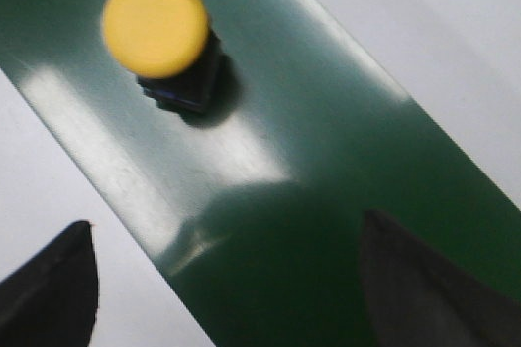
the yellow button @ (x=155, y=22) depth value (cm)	17
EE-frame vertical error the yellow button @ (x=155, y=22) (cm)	up: 4
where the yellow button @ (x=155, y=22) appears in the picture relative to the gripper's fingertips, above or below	above
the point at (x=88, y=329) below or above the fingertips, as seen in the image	below
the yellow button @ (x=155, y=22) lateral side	left
